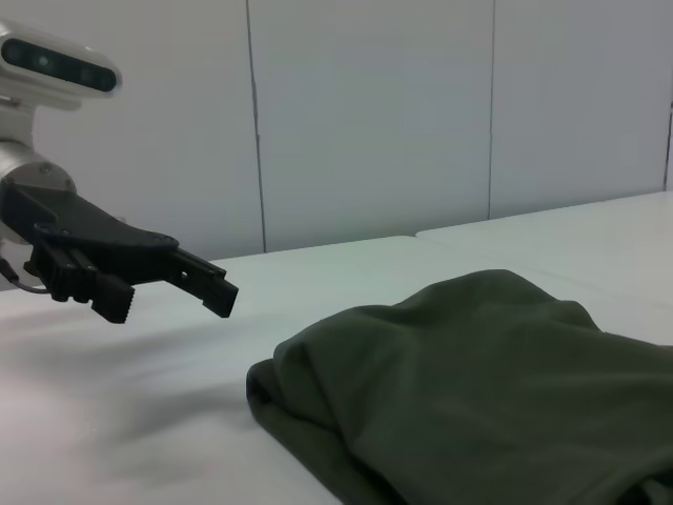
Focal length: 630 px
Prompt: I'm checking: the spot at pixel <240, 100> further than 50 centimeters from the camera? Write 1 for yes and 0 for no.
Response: 1

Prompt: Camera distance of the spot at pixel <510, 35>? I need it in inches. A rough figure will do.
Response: 40 inches

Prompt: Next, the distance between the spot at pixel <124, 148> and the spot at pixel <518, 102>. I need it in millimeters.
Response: 624 millimeters

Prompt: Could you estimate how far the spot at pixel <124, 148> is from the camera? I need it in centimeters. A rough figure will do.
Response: 81 centimeters

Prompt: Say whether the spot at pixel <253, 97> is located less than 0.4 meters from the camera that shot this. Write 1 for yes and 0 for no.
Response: 0

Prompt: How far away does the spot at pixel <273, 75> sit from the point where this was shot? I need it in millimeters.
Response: 877 millimeters

